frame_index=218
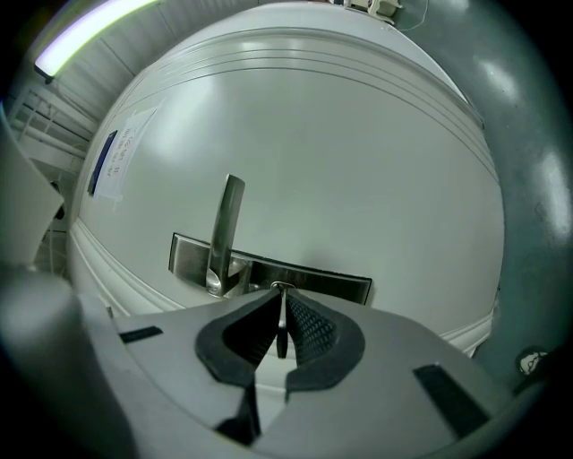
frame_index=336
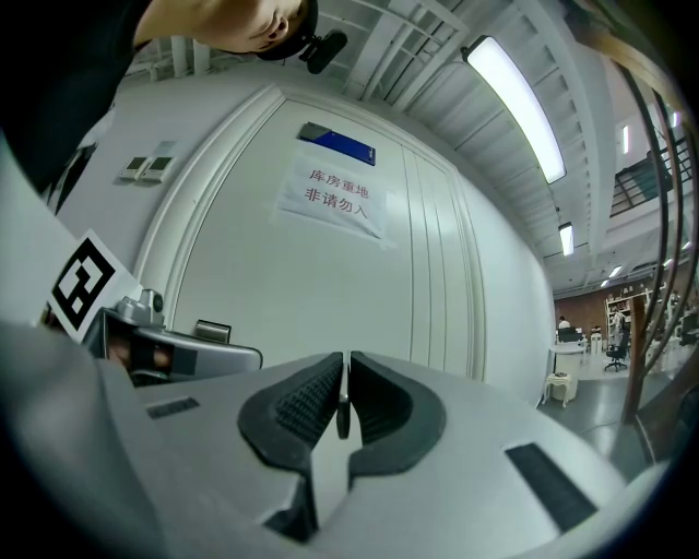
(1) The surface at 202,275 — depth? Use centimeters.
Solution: Depth: 27.2 cm.
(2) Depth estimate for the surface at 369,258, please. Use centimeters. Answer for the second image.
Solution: About 43.6 cm.
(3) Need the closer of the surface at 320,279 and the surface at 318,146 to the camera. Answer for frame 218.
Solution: Looks like the surface at 320,279.
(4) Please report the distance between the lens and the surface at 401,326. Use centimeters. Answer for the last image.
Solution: Maybe 42.5 cm.
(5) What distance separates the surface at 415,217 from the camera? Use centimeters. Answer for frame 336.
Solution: I'd estimate 55.8 cm.
